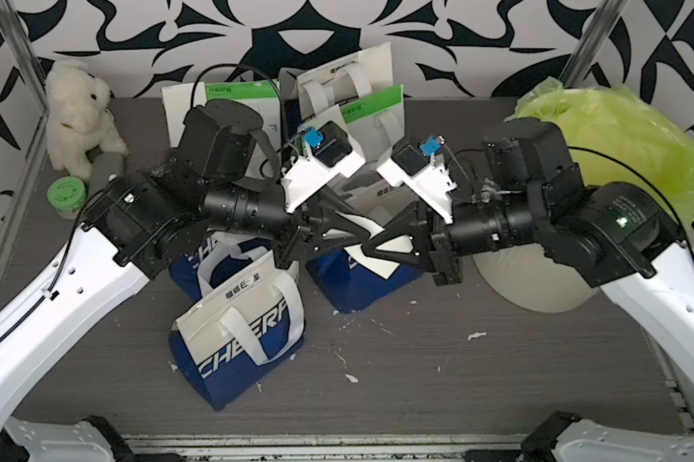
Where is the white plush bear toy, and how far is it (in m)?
(80, 118), 0.979 m
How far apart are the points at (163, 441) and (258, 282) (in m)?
0.32
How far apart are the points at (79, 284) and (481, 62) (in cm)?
104.1
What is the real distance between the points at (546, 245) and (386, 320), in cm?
47.1
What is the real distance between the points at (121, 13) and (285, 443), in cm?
85.5
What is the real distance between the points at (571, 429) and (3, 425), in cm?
62.8
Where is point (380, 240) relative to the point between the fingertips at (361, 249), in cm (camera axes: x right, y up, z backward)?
1.7, 1.4, 2.0
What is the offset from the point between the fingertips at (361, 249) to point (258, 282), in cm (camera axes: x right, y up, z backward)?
-11.9, -6.0, -9.6
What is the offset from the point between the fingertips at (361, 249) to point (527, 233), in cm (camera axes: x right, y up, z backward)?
14.6, 3.1, 8.7
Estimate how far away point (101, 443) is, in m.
0.64
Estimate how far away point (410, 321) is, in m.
0.92
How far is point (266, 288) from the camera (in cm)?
71.4
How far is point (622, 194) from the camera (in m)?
0.46
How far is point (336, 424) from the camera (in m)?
0.81
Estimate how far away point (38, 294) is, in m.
0.42
